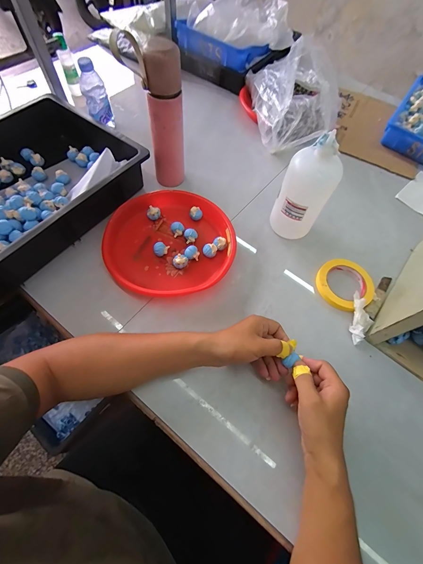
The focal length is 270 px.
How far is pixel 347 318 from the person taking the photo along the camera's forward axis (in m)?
0.493

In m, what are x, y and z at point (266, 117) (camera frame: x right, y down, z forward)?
(0.142, -0.426, 0.687)

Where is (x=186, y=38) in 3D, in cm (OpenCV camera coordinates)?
(-7.4, -72.8, 79.5)

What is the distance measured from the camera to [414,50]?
1429 millimetres

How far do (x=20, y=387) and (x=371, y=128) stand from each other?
1033 millimetres

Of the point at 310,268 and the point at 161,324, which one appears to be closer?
the point at 161,324

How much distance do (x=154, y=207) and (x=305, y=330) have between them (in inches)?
15.33

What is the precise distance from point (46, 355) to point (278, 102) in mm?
716

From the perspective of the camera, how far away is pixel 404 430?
16.37 inches

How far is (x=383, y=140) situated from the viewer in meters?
0.731

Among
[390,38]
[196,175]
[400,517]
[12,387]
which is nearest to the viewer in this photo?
[12,387]

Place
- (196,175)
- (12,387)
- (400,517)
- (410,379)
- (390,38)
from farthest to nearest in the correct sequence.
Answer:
1. (390,38)
2. (196,175)
3. (410,379)
4. (400,517)
5. (12,387)

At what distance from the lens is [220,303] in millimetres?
501

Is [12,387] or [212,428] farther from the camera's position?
[212,428]

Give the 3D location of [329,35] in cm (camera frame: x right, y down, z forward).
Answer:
(73.1, -152.2, 164.0)

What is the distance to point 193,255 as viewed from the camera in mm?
523

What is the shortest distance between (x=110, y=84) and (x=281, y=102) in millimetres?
709

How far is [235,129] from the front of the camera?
2.495 ft

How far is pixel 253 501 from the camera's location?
14.36 inches

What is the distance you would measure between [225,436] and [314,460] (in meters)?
0.129

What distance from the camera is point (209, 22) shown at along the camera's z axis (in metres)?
0.772

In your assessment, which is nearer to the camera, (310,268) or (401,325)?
(401,325)

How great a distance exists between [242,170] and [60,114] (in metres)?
0.442
